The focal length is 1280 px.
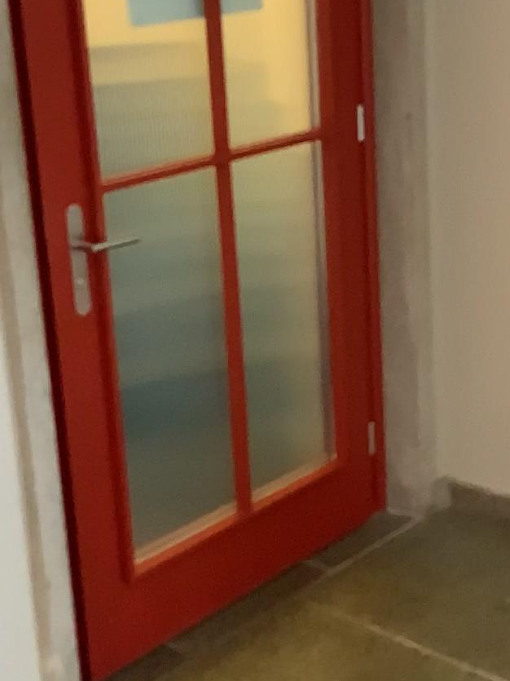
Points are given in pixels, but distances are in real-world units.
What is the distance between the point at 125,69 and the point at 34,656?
4.03ft

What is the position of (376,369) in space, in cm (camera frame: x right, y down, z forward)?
(33, 8, 346)

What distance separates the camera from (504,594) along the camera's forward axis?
314 cm

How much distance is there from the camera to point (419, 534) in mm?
3500

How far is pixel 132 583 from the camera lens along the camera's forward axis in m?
2.92

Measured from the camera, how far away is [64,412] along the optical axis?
104 inches

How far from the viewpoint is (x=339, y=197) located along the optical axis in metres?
3.24

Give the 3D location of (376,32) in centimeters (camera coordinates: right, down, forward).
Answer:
(31, -80, 329)

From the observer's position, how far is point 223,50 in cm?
330

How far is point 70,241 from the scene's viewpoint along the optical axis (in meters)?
2.58

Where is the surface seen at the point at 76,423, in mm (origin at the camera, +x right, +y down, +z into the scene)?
(-375, 176, 2697)

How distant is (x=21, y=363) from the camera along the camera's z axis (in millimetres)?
2480

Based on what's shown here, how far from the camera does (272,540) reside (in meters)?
3.25
